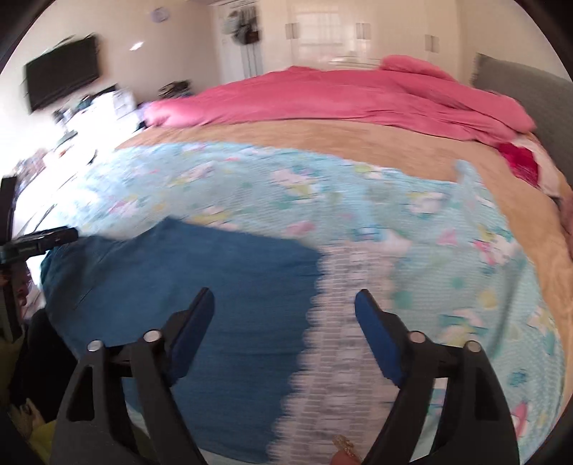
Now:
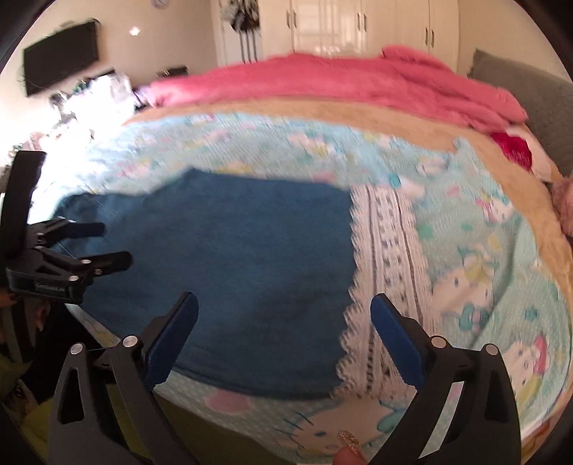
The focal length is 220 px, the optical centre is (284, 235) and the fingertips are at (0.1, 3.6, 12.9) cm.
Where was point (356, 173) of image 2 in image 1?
[336, 221]
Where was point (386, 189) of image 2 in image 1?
[362, 251]
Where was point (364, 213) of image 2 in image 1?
[330, 282]
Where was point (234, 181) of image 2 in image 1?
[205, 233]
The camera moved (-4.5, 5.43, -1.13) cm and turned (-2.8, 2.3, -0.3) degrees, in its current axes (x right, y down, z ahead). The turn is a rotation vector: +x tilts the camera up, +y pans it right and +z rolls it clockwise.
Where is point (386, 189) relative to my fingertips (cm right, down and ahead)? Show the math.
Match in image 1: (362, 251)
Lens distortion: too large to triangulate
Depth ≈ 22.3 cm
Right of the camera ≈ 11.3 cm
Down from the camera ≈ -5.1 cm
From the fingertips = (right, down, depth) - fingertips = (11.3, -5.1, 22.3) - (0.1, 3.6, 12.9) = (11.2, -8.7, 9.4) cm
Between the fingers? no
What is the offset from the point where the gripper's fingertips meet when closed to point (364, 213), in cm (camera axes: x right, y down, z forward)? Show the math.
Match in image 1: (330, 282)
Lens distortion: small
With the camera's turn undone = (330, 282) rotated by (2.8, -2.3, 0.3) degrees = (320, 271)
Shift in y = 271 - 213 = 58 px
Pixels from centre = 271 - 235 = 36 px
Depth = (focal length * move down - pixels from centre * move ahead) / shift = (220 * 5.43 - 36 * (-1.13)) / 58 = (1194.6 - (-40.68)) / 58 = 1235.28 / 58 = 21.3 cm
Right of the camera ≈ 8.1 cm
Down from the camera ≈ -2.3 cm
From the fingertips = (right, down, depth) - fingertips = (8.1, -2.3, 21.3) - (0.1, 3.6, 12.9) = (8.0, -5.9, 8.4) cm
Between the fingers? no
